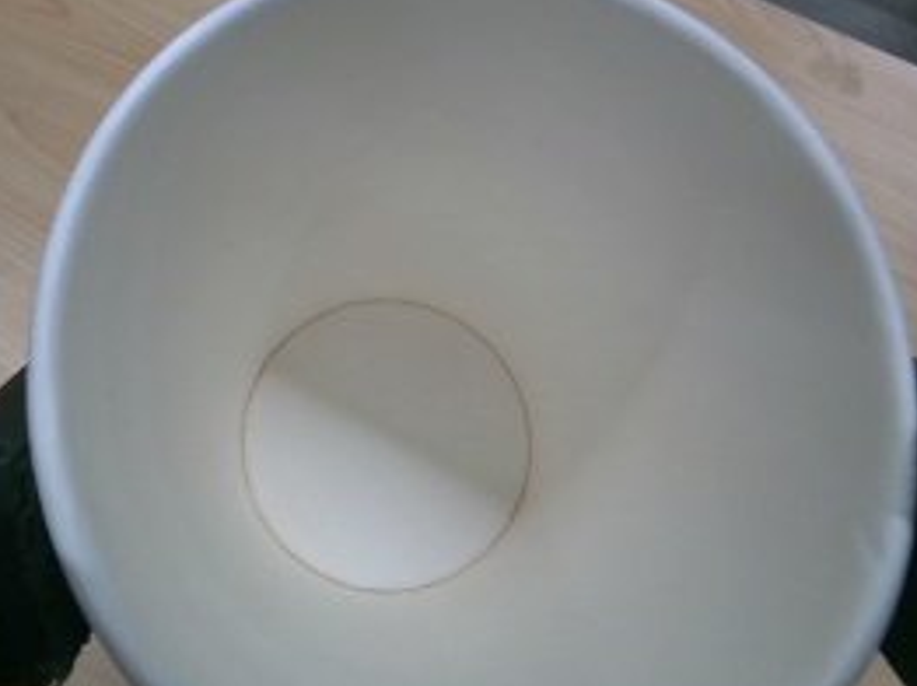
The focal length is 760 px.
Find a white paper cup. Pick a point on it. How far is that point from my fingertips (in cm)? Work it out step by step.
Where the fingertips would meet: pixel (447, 341), depth ≈ 11.2 cm
White paper cup: pixel (474, 386), depth ≈ 12.9 cm
Ahead = object depth − fingertip depth = 12.9 − 11.2 = 1.7 cm
Right of the fingertips ≈ 0.6 cm
Down from the fingertips ≈ 0.9 cm
Straight-line distance = √(ahead² + right² + down²) = √(1.7² + 0.6² + 0.9²) = 2.0 cm
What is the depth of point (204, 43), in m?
0.069
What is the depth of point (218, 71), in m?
0.072
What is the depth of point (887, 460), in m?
0.067
